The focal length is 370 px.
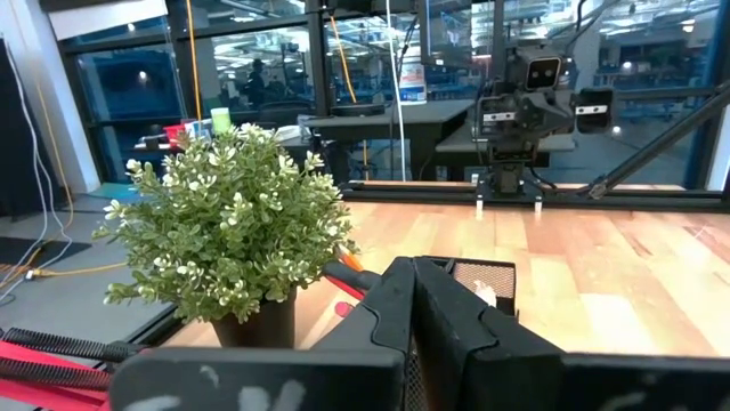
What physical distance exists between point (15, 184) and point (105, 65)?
1.430 meters

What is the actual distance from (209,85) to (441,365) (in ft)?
12.942

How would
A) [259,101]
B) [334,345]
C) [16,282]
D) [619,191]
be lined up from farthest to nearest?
[259,101] → [16,282] → [619,191] → [334,345]

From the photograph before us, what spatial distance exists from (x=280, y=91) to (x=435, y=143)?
2601 millimetres

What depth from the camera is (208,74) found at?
3.479 meters

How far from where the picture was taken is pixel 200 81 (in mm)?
3515

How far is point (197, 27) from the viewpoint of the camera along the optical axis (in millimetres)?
3455

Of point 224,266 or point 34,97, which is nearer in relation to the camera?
point 224,266

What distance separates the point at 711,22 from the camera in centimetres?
248.3

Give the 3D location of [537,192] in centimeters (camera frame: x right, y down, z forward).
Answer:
(33.3, -3.5, 72.4)

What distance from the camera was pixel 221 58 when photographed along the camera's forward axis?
3413 mm

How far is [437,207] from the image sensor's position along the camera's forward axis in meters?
0.759

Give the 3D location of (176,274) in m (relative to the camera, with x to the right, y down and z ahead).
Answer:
(-0.132, 0.044, 0.251)

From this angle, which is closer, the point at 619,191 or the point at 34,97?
the point at 619,191

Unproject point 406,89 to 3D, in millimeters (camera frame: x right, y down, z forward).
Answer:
(164, -519, 1591)

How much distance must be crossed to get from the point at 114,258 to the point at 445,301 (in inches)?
131.98

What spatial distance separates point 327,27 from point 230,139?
3.492 feet

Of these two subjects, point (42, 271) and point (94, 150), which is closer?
point (42, 271)

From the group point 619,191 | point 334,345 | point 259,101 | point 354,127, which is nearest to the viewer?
point 334,345

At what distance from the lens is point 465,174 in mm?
1090

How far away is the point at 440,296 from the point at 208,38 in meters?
3.989

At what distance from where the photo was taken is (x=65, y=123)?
3.760 meters

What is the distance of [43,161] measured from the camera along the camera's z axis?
141.86 inches
